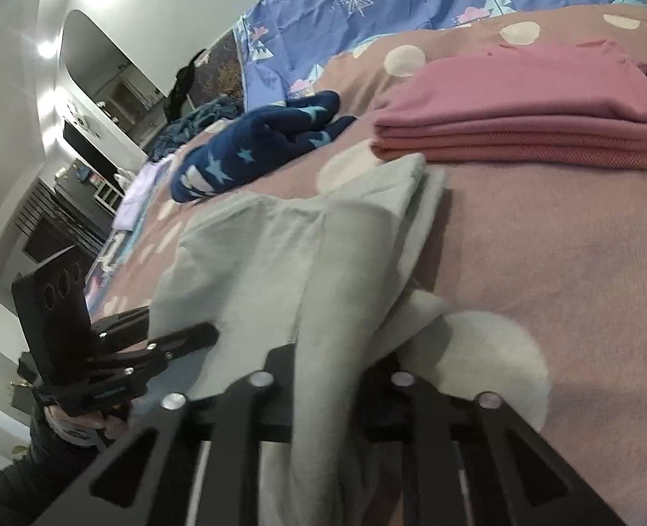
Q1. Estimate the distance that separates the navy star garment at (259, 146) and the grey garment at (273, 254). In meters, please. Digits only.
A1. 0.201

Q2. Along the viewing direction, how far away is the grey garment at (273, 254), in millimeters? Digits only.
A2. 190

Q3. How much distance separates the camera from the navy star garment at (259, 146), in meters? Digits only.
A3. 0.330

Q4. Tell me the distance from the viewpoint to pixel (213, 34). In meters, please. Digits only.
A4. 1.039

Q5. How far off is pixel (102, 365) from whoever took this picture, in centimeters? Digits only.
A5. 15.1

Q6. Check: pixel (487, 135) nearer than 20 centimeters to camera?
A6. Yes

